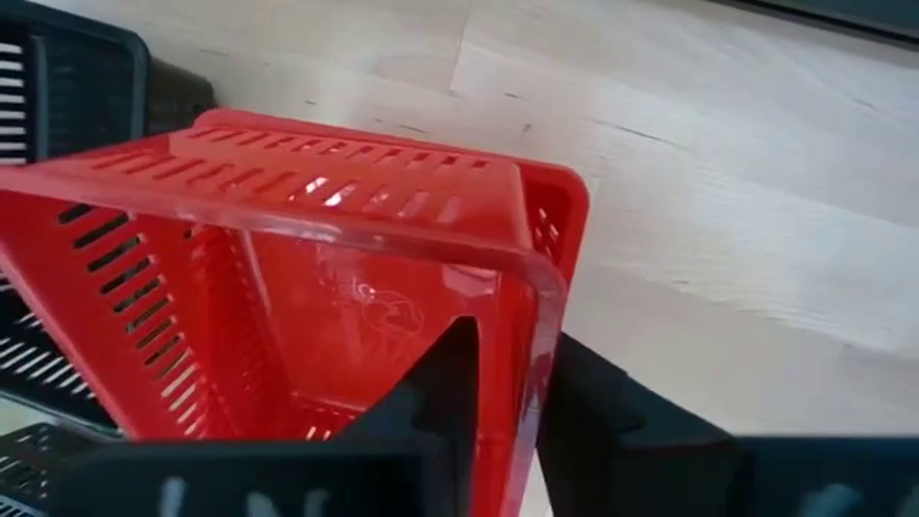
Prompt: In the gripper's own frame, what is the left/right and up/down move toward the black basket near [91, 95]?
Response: The move is 16.9 cm to the left and 5.1 cm up.

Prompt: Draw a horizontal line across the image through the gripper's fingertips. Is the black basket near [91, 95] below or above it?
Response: The black basket near [91, 95] appears above the gripper's fingertips in the image.

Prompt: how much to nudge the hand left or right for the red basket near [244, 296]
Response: My estimate is 8.3 cm to the left.

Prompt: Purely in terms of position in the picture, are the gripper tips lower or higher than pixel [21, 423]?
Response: The gripper tips are higher in the picture.

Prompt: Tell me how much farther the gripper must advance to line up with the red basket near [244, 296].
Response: 4.9 cm forward.

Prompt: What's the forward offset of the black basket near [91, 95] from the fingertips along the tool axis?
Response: About 11.6 cm along the axis.

